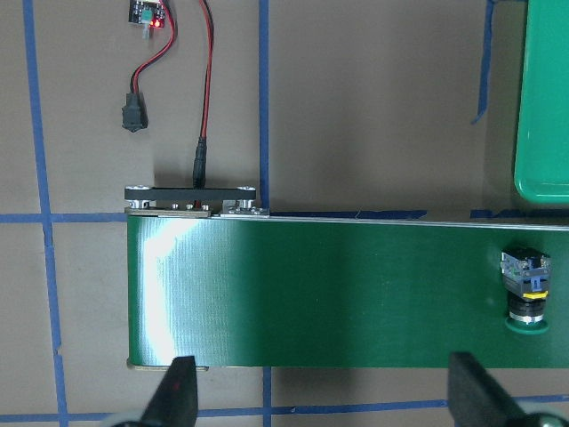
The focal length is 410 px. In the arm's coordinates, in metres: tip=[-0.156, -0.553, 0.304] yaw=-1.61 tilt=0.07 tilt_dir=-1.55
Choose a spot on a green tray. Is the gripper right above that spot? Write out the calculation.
Green tray: at (542, 156)
Where the gripper would land: (284, 248)
Gap right in the image ≈ 0.300 m
Gap up in the image ≈ 0.084 m
Image right, in the arm's axes = (cos(yaw), sin(yaw)) = (cos(-1.61), sin(-1.61)) = (-0.039, -0.999)
Image up, in the arm's axes = (-sin(yaw), cos(yaw)) = (0.999, -0.039)
Move = gap right · image right + gap up · image up = 0.300 · (-0.039, -0.999) + 0.084 · (0.999, -0.039) = (0.072, -0.303) m
Target = tip + move = (-0.156, -0.553) + (0.072, -0.303) = (-0.084, -0.856) m
Distance to move = √(0.072² + (-0.303)²) = 0.311 m
Lined up (within 0.02 m)? 0.311 ≥ 0.02, so no
